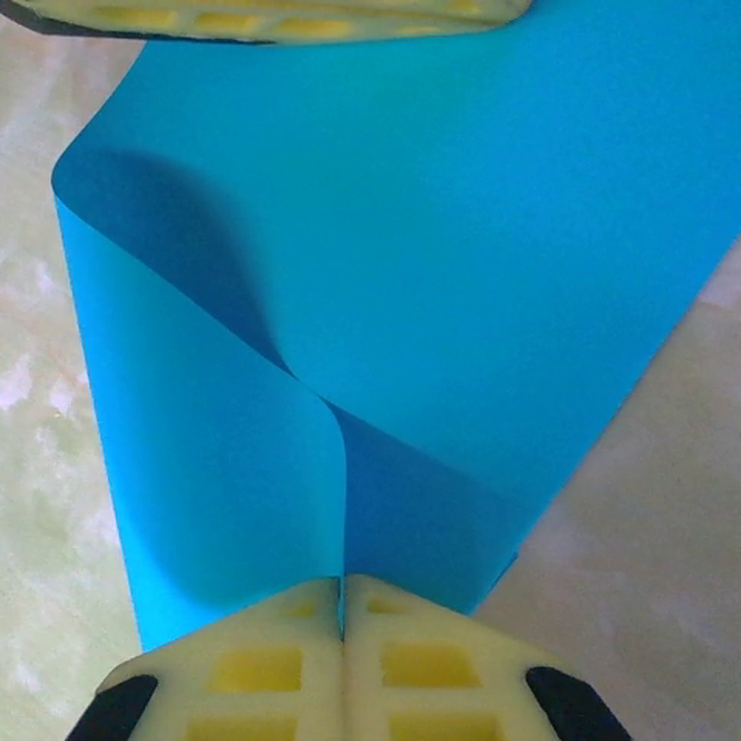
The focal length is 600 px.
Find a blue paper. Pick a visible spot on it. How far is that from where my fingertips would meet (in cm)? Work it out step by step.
Where the fingertips would meet: at (341, 606), depth ≈ 9.3 cm
Blue paper: at (382, 274), depth ≈ 9.1 cm
Ahead = object depth - fingertip depth = 9.1 - 9.3 = -0.2 cm
Right of the fingertips ≈ 0.6 cm
Down from the fingertips ≈ -5.1 cm
Distance = √(ahead² + right² + down²) = √((-0.2)² + 0.6² + (-5.1)²) = 5.1 cm
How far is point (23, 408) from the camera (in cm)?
12.6
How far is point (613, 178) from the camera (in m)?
0.077
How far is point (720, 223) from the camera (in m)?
0.073
